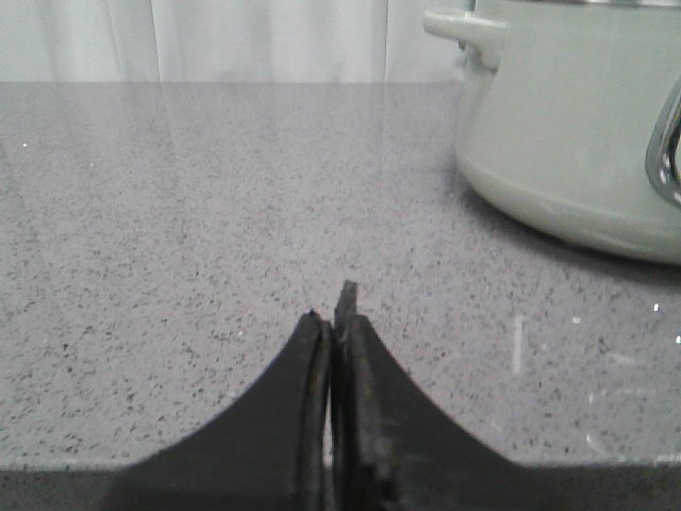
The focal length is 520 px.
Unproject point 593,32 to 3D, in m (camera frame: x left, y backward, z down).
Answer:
(-0.119, -0.248, -0.094)

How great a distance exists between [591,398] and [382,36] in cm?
61.8

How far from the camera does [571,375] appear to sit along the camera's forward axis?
0.709 feet

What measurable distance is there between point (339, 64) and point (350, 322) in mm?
673

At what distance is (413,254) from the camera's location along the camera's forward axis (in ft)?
1.003

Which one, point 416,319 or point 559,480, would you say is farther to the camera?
point 416,319

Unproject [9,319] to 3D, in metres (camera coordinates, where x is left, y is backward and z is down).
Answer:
(0.158, -0.250, 0.042)

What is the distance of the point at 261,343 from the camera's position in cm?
23.4

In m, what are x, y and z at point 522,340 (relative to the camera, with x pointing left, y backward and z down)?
(-0.082, -0.236, 0.049)

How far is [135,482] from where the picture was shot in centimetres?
5.4

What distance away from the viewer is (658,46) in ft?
0.764

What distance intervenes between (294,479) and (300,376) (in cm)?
3.2

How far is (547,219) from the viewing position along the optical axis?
293 mm

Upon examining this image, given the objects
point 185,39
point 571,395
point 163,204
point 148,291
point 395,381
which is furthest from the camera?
point 185,39

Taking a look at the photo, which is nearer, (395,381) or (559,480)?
(395,381)

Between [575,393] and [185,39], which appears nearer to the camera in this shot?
[575,393]

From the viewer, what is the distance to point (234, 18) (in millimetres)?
708

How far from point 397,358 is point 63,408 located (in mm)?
133

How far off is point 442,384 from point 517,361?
3.7 cm

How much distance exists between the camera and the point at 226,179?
1.366 ft

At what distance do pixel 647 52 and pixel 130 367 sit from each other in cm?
26.5

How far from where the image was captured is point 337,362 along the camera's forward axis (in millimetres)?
113

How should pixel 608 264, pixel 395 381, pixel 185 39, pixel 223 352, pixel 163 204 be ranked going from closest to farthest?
1. pixel 395 381
2. pixel 223 352
3. pixel 608 264
4. pixel 163 204
5. pixel 185 39
